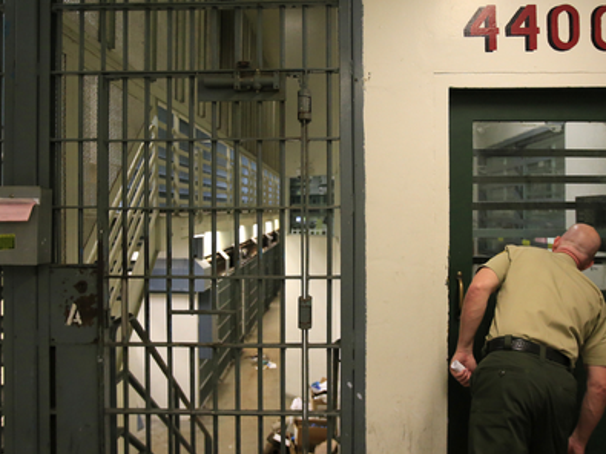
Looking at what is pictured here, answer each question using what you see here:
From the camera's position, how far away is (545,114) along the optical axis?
2360 mm

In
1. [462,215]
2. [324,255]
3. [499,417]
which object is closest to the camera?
[499,417]

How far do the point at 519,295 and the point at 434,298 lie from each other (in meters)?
0.39

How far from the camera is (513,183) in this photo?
239 centimetres

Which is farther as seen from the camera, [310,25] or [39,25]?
[310,25]

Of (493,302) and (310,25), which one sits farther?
(310,25)

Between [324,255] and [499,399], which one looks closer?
[499,399]

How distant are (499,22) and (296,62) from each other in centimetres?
491

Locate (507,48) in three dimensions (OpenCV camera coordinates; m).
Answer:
(1.01, -0.88, 2.24)

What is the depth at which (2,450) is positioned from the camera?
2.37 meters

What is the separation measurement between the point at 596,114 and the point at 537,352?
49.7 inches

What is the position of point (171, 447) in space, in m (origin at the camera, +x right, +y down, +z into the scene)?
(-0.64, 1.07, 2.22)

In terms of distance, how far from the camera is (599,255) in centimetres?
239

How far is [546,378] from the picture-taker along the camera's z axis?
6.68ft

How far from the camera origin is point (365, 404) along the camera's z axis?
2.27 metres

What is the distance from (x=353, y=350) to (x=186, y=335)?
309cm

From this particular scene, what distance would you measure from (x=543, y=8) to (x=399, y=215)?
4.04 feet

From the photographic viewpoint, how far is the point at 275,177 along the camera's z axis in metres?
8.01

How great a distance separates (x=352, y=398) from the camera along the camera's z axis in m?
2.26

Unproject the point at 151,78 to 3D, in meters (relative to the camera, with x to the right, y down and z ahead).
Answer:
(-0.76, -0.75, 2.32)

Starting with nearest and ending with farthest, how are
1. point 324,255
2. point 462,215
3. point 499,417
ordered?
point 499,417, point 462,215, point 324,255

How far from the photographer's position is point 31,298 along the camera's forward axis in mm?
2311

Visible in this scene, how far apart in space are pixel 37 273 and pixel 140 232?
1.92m
